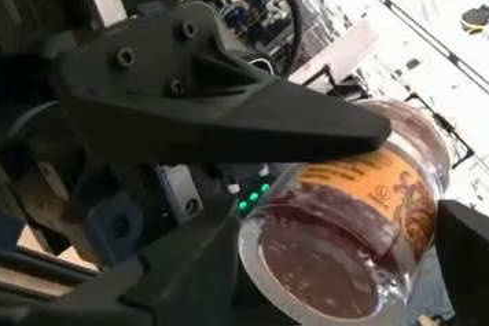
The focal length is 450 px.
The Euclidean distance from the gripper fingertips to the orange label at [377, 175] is 18 mm.
